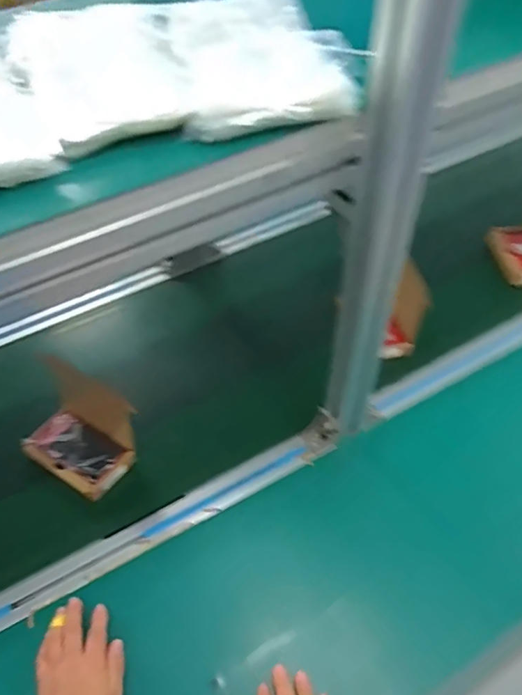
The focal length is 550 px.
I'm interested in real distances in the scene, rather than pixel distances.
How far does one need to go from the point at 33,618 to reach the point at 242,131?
550mm

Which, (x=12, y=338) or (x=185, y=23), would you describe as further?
(x=12, y=338)

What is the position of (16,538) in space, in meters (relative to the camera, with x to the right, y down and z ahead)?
(-0.310, 0.243, 0.656)

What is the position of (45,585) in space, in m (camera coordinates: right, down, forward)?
(-0.257, 0.284, 0.610)

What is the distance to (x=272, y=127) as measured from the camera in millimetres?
444

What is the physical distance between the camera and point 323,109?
17.29 inches

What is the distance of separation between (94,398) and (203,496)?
208 millimetres

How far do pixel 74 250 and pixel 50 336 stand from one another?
1.873 feet

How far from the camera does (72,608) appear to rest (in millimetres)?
571

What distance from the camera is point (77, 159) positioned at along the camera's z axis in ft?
1.348

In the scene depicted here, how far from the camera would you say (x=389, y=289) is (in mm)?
554

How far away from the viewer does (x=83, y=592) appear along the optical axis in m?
0.595

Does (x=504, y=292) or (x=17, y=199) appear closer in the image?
(x=17, y=199)

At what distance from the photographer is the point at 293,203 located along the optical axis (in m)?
1.063

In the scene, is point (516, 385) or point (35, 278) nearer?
point (35, 278)

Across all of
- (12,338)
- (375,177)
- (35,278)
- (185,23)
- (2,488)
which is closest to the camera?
(35,278)

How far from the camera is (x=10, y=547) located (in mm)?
648

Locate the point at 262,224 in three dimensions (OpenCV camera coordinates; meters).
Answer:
(0.002, -0.220, 1.061)

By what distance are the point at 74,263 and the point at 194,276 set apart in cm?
60.1

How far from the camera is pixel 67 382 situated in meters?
0.755

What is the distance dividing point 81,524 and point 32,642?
0.477 feet

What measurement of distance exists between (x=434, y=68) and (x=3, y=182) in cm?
30.6

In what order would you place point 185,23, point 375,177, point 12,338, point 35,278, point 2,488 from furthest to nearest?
point 12,338 → point 2,488 → point 185,23 → point 375,177 → point 35,278
